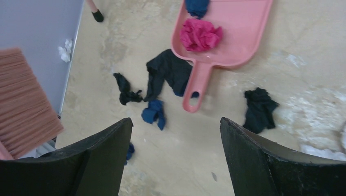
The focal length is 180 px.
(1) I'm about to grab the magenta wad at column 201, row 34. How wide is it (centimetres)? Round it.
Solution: 5 cm
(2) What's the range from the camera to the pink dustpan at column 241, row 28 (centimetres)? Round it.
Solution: 27 cm
